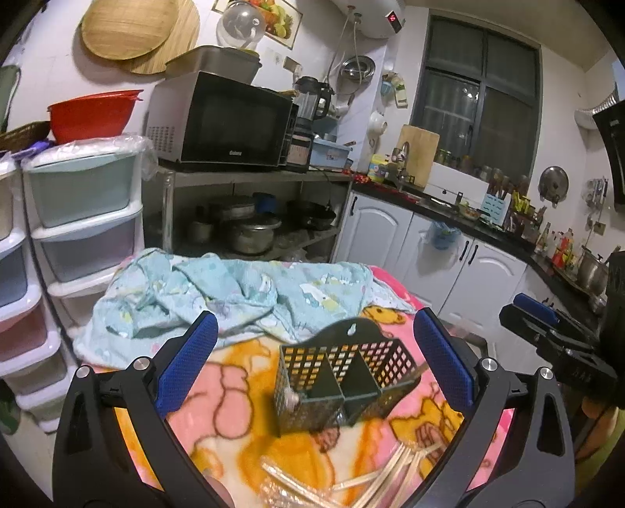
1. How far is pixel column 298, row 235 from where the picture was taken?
1311 mm
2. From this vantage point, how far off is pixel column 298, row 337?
418 mm
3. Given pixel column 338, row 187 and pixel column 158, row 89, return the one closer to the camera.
pixel column 158, row 89
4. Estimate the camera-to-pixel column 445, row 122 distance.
1647 mm
